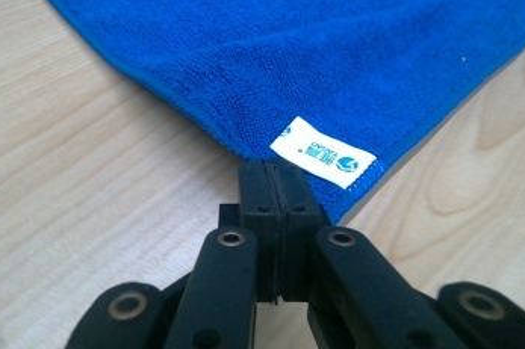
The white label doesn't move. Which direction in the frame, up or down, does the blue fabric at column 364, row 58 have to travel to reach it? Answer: down
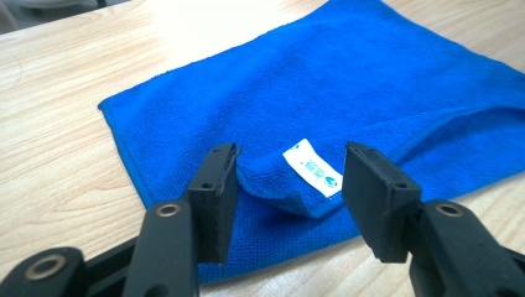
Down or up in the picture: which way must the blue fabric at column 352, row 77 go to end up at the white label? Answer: down
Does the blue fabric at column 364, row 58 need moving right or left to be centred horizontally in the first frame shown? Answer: left
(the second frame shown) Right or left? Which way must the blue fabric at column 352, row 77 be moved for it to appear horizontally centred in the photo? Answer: left
